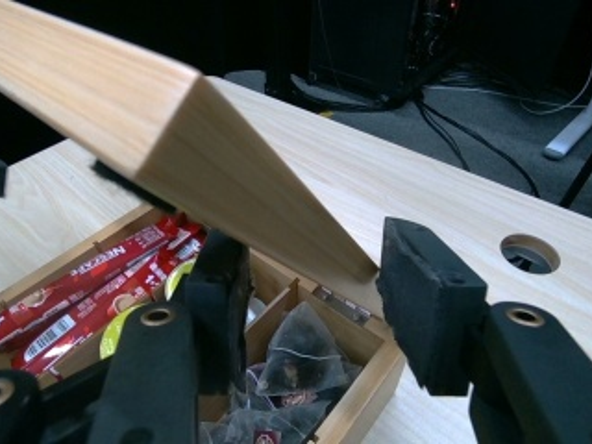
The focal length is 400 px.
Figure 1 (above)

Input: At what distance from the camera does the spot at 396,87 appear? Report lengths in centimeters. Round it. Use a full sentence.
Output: The camera is separated from the spot at 396,87 by 172 cm.
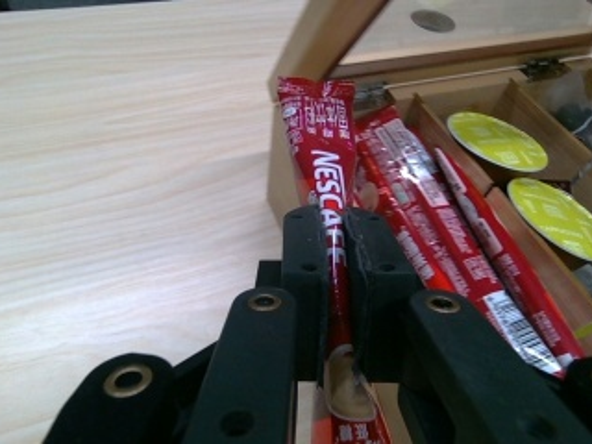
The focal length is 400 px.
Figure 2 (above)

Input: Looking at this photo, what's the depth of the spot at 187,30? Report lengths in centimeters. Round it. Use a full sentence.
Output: From where the picture was taken, the spot at 187,30 is about 38 cm away.
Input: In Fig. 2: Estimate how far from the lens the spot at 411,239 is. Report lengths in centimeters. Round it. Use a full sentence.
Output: The camera sees the spot at 411,239 at a depth of 17 cm.
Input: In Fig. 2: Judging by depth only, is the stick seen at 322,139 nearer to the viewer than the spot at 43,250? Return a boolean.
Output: True
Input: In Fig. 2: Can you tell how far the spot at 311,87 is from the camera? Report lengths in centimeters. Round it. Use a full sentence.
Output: The spot at 311,87 appears at a camera distance of 12 cm.
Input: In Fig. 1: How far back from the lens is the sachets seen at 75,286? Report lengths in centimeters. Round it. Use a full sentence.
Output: The distance from the camera to the sachets seen at 75,286 is 26 cm.
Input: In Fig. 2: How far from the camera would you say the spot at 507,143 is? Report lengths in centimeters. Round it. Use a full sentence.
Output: Looking through the camera, the spot at 507,143 is about 20 cm away.
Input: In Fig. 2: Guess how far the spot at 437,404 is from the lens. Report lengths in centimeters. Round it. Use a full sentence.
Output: The spot at 437,404 appears at a camera distance of 7 cm.
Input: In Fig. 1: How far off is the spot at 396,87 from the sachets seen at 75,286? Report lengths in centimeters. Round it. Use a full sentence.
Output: As the crow flies, the sachets seen at 75,286 to the spot at 396,87 is 169 cm.
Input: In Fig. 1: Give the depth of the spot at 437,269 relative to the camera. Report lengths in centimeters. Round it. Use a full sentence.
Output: The camera is separated from the spot at 437,269 by 8 cm.
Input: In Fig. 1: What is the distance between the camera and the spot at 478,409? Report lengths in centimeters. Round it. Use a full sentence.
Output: The photo places the spot at 478,409 at a depth of 7 cm.
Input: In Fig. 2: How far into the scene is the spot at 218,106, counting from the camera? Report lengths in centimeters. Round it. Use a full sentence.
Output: In camera coordinates, the spot at 218,106 has a depth of 31 cm.
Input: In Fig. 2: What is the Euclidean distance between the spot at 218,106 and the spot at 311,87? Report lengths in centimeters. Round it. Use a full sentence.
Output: The direct distance between the spot at 218,106 and the spot at 311,87 works out to 21 cm.
